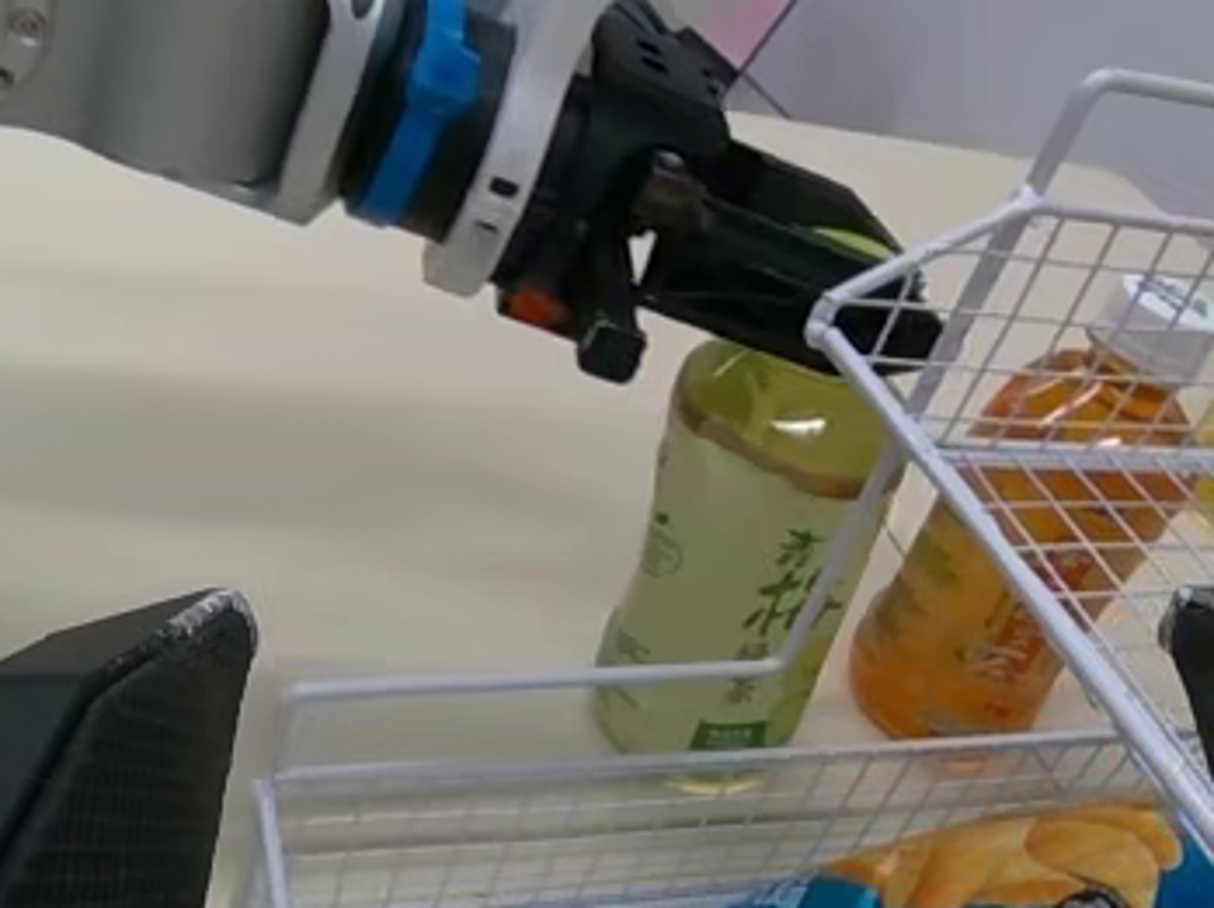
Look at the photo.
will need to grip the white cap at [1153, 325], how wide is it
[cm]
2.8

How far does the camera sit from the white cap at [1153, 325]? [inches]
13.5

